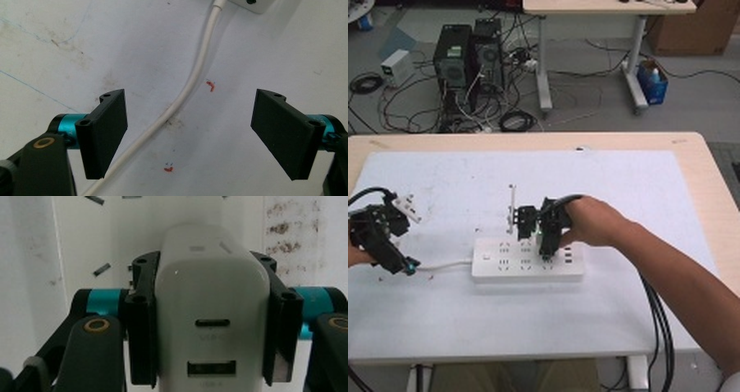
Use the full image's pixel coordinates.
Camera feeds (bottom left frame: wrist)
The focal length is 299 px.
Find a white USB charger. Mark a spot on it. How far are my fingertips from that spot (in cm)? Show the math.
Where the fingertips would meet: at (193, 276), depth ≈ 11.2 cm
White USB charger: at (211, 334), depth ≈ 7.6 cm
Forward = object depth - fingertip depth = 7.6 - 11.2 = -3.6 cm
Right of the fingertips ≈ 0.2 cm
Down from the fingertips ≈ 1.3 cm
Straight-line distance = √(forward² + right² + down²) = √((-3.6)² + 0.2² + 1.3²) = 3.8 cm
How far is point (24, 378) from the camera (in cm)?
6.2
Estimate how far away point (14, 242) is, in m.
0.14
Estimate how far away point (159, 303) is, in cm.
7.6
